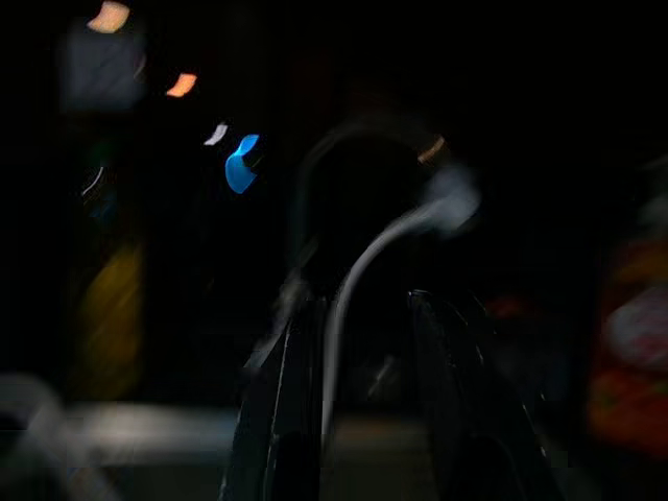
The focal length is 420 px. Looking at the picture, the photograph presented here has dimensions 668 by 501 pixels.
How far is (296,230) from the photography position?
17.61 inches

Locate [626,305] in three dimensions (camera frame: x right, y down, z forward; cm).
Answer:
(27.0, 5.7, 38.0)

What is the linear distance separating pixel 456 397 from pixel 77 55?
0.541 m

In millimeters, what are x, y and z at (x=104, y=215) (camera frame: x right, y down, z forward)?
(-233, -28, 427)

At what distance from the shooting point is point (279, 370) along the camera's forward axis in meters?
0.079

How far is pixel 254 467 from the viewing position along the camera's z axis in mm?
63

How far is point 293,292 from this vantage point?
43.4 cm

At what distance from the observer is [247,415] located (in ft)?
0.231

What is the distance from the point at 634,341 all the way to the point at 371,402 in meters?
0.252

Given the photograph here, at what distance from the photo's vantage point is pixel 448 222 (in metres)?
0.374

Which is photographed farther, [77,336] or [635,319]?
[77,336]

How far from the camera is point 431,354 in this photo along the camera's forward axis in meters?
0.088

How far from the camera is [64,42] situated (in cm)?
45.5

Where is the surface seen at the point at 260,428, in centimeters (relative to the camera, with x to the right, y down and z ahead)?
(-1.2, 3.0, 6.8)

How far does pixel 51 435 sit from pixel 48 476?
0.108 feet

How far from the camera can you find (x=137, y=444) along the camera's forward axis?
0.390 meters

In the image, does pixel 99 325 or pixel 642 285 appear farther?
pixel 99 325

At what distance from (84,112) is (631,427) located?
0.632m

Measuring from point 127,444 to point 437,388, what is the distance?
0.407 meters

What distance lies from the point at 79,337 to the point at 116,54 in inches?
12.20

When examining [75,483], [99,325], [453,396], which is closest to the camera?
[453,396]

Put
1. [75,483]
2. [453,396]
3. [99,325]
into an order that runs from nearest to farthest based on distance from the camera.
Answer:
[453,396], [75,483], [99,325]

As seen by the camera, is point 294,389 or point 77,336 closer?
point 294,389
